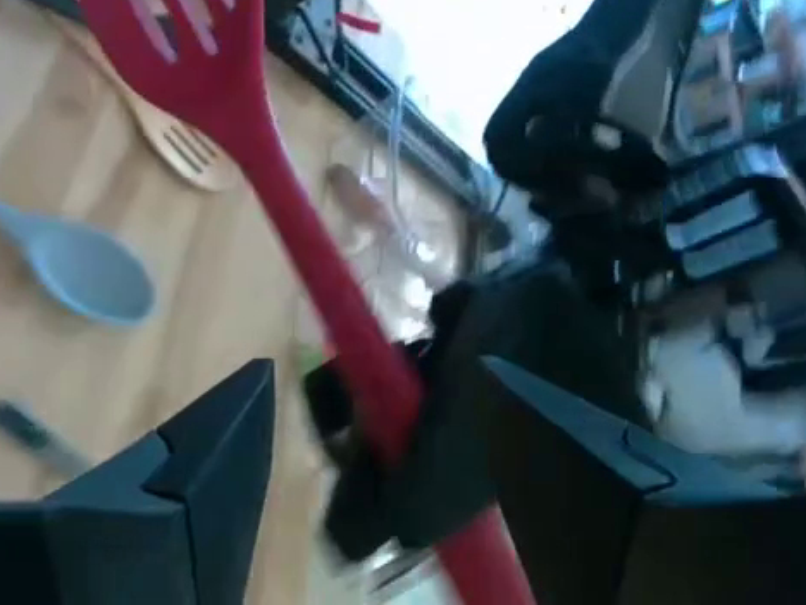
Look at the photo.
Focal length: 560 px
I need to know whether the grey spoon at (x=68, y=259) is less than 60 centimeters from the hand's fingertips. (yes/no) Yes
